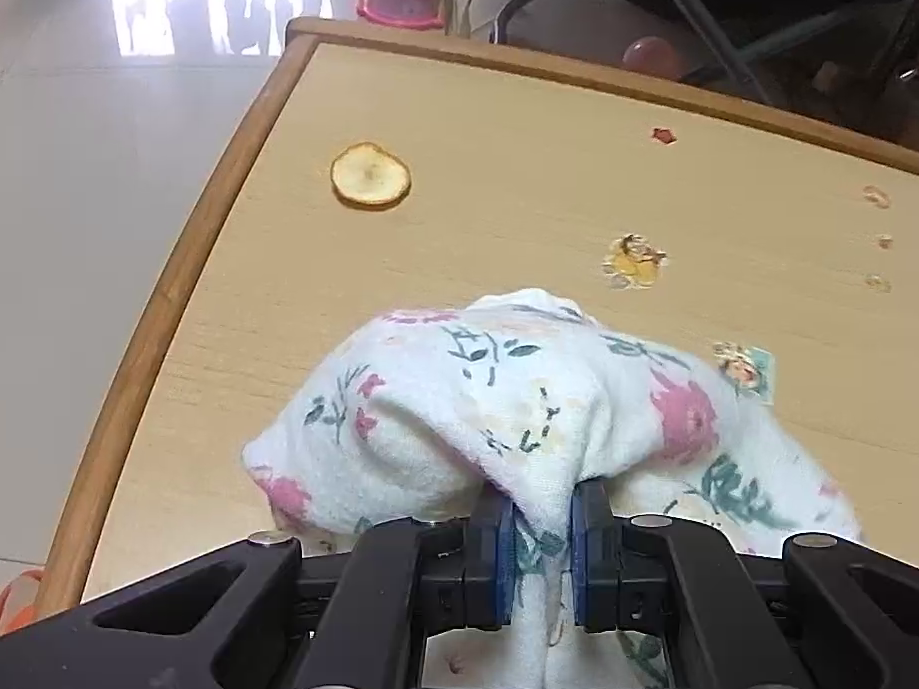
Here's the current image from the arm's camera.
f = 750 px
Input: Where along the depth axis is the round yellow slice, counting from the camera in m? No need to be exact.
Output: About 0.34 m.
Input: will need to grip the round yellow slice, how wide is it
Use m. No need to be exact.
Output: Roughly 0.04 m.
